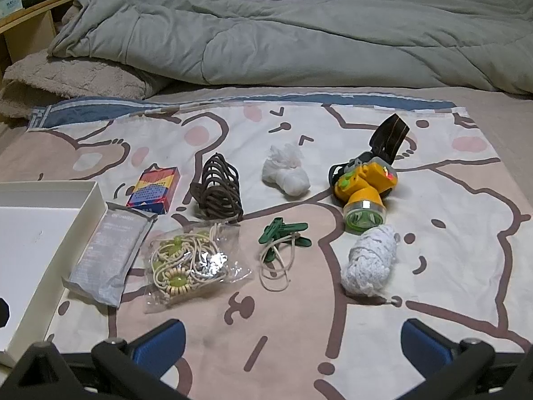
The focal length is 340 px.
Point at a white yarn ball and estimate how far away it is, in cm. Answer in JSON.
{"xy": [372, 256], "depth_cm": 30.6}
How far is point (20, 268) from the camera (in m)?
0.338
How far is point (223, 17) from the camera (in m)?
0.705
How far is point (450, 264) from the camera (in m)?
0.343
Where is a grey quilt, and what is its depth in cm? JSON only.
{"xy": [195, 23], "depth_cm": 66.2}
